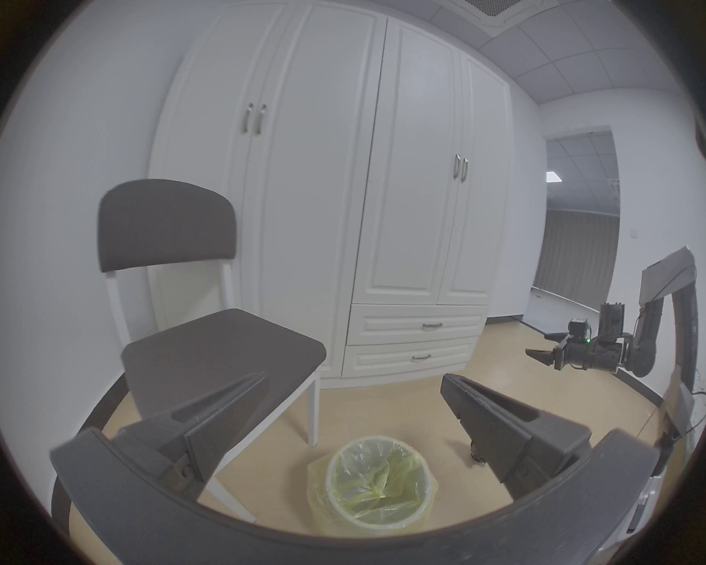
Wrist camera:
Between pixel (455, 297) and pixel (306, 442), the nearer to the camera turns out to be pixel (306, 442).
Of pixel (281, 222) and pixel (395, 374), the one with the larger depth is pixel (395, 374).
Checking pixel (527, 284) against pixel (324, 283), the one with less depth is pixel (324, 283).
